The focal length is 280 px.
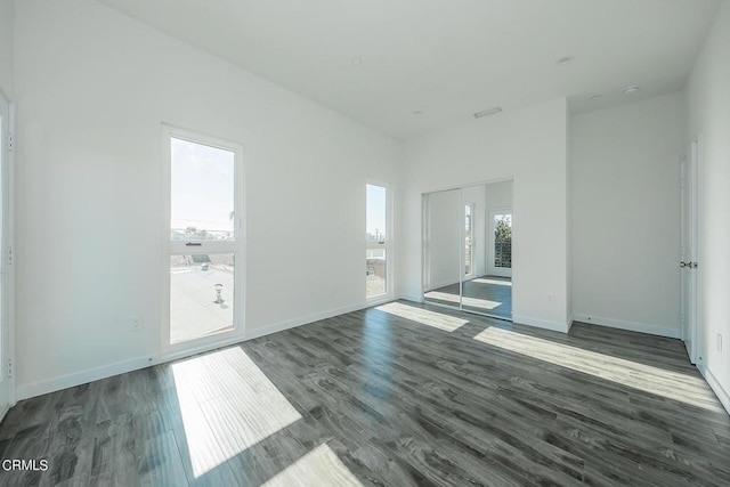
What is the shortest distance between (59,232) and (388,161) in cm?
462

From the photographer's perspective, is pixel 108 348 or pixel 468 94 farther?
pixel 468 94

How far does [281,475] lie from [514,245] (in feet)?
13.4

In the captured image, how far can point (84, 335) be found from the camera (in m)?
2.42

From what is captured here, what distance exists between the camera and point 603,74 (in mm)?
3318

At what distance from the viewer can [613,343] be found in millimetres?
3443

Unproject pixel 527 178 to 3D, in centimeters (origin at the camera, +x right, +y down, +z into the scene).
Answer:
(239, -96, 414)

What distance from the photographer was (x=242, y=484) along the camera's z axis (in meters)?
1.45

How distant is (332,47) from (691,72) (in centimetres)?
405

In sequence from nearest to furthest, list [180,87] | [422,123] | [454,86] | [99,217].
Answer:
[99,217] → [180,87] → [454,86] → [422,123]

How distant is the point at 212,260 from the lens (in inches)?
127

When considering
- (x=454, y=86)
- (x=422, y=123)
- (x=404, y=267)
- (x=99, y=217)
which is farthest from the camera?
(x=404, y=267)

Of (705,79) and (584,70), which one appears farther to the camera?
(584,70)

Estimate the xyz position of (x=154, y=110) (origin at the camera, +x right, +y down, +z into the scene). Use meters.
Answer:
(-2.08, -1.32, 2.79)

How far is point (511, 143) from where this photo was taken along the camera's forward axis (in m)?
4.28

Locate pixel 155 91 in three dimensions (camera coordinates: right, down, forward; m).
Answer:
(-2.08, -1.51, 2.79)

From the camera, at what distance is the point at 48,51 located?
228 centimetres

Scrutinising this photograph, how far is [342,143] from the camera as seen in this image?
183 inches

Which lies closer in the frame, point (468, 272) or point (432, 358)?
point (432, 358)

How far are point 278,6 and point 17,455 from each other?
11.9 feet

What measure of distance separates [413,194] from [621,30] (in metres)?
3.44

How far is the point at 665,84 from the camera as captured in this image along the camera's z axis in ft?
11.5

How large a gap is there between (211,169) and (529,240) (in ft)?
14.4
